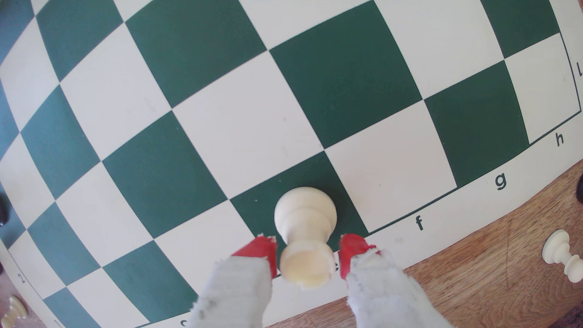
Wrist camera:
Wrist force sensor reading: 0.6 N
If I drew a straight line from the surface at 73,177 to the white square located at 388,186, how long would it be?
11.9 cm
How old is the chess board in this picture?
The photo doesn't show the board's age, so I can't tell.
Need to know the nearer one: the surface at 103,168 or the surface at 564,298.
the surface at 103,168
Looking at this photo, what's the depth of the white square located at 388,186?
12.4 cm
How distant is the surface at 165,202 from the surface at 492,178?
11.9 cm
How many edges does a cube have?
Twelve edges
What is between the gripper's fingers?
A cream-white chess piece
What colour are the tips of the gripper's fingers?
Red
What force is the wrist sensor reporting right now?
The wrist force sensor is reporting 0.6 N.
